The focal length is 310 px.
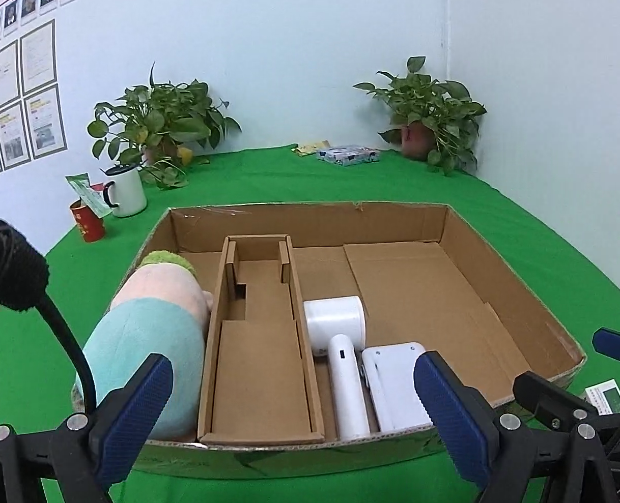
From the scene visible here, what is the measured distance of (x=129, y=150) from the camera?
76.6cm

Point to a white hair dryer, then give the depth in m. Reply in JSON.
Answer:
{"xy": [342, 346], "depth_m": 0.263}

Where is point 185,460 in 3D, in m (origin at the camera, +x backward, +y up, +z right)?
(-0.163, -0.139, -0.082)

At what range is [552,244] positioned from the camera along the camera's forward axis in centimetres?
55.7

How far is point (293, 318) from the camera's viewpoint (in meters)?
0.304

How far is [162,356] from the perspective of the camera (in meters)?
0.099

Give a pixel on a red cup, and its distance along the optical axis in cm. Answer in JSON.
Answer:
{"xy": [88, 219], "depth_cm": 51.3}

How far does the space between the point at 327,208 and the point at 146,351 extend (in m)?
0.347

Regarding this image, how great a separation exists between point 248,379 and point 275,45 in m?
1.146

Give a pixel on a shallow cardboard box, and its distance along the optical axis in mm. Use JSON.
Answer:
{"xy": [515, 300], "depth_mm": 308}

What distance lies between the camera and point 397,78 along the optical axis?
1.058m

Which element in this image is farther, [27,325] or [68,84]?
[68,84]

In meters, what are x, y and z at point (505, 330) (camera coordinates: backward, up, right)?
(-0.321, -0.093, 0.240)

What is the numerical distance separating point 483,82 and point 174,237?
1.054 m

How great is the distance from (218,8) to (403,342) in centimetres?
121.9

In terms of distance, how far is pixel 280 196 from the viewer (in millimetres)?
724

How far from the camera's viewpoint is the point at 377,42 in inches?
39.08

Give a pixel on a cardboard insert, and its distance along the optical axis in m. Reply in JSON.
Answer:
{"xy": [261, 336], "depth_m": 0.268}

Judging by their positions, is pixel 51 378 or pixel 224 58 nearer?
pixel 51 378

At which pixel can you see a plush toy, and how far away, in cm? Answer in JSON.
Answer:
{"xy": [154, 336], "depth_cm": 18.1}

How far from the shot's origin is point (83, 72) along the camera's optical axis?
2.910ft

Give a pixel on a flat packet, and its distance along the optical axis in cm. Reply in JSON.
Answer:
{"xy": [347, 154], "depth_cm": 96.5}
